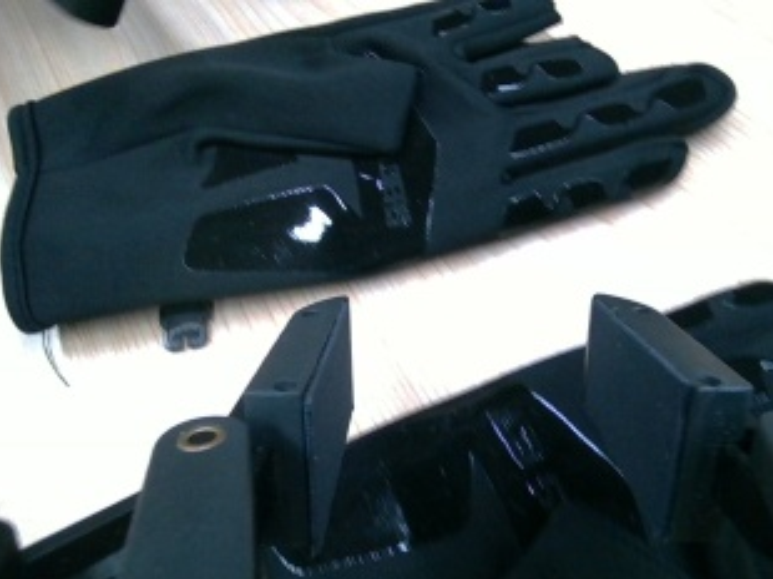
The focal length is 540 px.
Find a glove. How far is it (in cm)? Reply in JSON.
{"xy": [300, 155], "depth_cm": 16.2}
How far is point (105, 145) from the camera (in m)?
0.163
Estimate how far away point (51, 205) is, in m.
0.150
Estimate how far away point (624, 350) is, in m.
0.086
